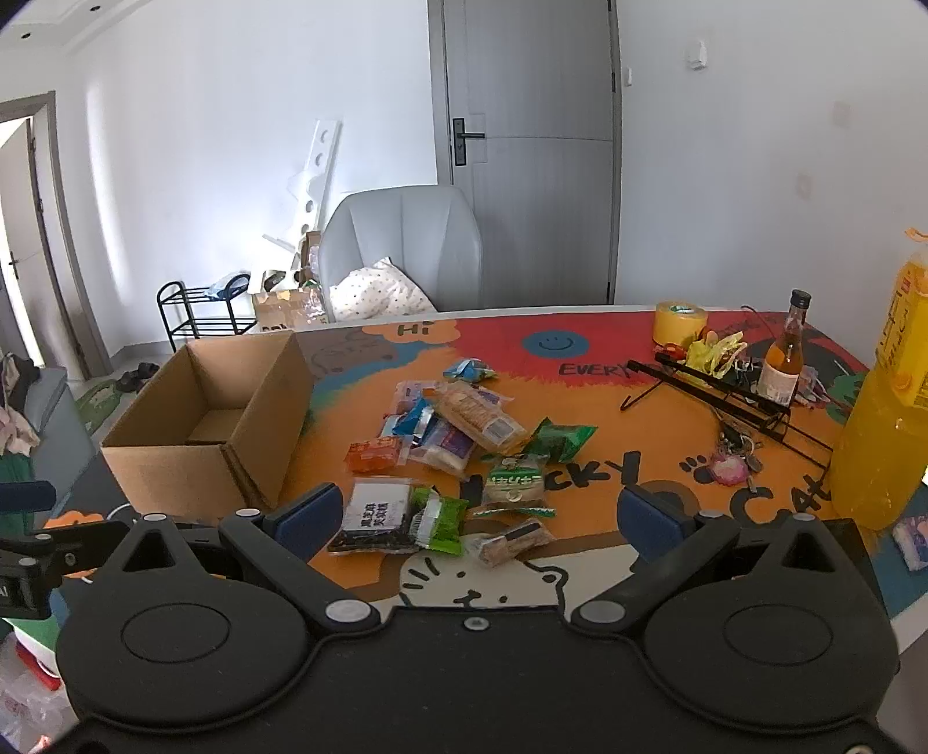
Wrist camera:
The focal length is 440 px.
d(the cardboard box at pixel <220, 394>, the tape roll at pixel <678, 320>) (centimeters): 61.1
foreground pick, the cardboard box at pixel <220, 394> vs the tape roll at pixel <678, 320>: cardboard box
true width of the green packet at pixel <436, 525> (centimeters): 3.7
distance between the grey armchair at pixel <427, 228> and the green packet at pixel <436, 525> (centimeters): 102.0
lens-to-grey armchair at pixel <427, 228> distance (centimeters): 117.0
